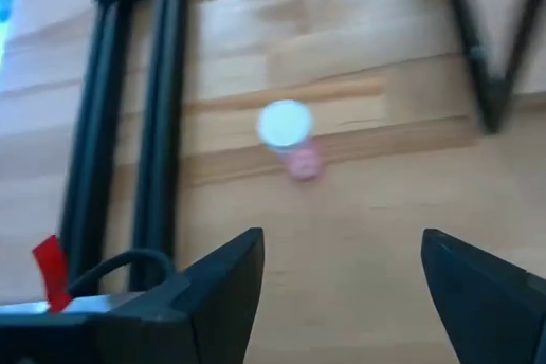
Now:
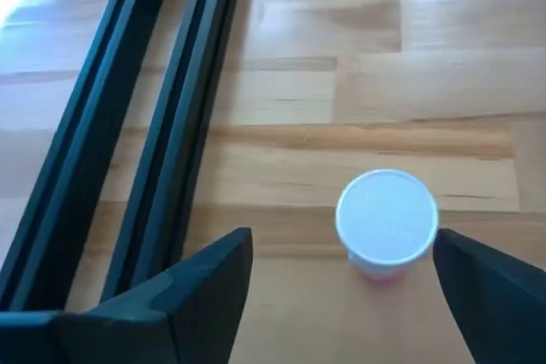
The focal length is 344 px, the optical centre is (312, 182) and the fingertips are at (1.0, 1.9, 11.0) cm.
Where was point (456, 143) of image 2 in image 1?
[349, 89]
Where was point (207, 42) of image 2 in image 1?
[173, 45]
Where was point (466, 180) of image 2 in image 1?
[356, 111]
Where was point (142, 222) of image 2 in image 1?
[150, 174]
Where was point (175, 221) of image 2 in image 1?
[172, 168]
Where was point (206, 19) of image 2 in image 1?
[170, 27]
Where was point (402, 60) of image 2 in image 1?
[310, 39]
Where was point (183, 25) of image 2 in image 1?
[155, 33]
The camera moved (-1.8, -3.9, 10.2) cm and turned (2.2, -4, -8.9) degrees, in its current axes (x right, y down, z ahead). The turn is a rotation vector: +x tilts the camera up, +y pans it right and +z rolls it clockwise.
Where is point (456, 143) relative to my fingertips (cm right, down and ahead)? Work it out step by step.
Match in image 1: (349, 89)
Lens distortion: small
Corrected for the turn = (349, 89) rotated by (-2.2, 4, 8.9) degrees = (386, 111)
Parallax in x = 386 - 456 = -70 px
Pixels from centre = 386 - 312 = 74 px
Depth = (focal length * move right - pixels from centre * move ahead) / parallax = (344 * (-1.8) - 74 * 10.2) / (-70) = (-619.2 - 754.8) / (-70) = -1374 / (-70) = 19.6 cm
Right of the camera = (x - centre x) * depth / focal length = (456 - 312) * 19.6 / 344 = 8.2 cm
Down from the camera = (y - centre y) * depth / focal length = (143 - 182) * 19.6 / 344 = -2.2 cm
Offset = (right, down, depth) - fingertips = (8.2, -2.2, 19.6) - (1.0, 1.9, 11.0) = (7.2, -4.1, 8.6) cm
Would closing now pinch that exact spot? no
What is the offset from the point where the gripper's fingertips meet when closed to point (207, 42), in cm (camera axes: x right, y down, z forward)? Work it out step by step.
Match in image 1: (173, 45)
Lens distortion: small, but the point shifts too little to triangulate reliably
Depth by eye ≈ 22.4 cm
Right of the camera = (x - centre x) * depth / focal length = (207 - 312) * 22.4 / 344 = -6.8 cm
Down from the camera = (y - centre y) * depth / focal length = (42 - 182) * 22.4 / 344 = -9.1 cm
Offset = (right, down, depth) - fingertips = (-6.8, -9.1, 22.4) - (1.0, 1.9, 11.0) = (-7.8, -11.0, 11.4) cm
Would closing now pinch that exact spot? no
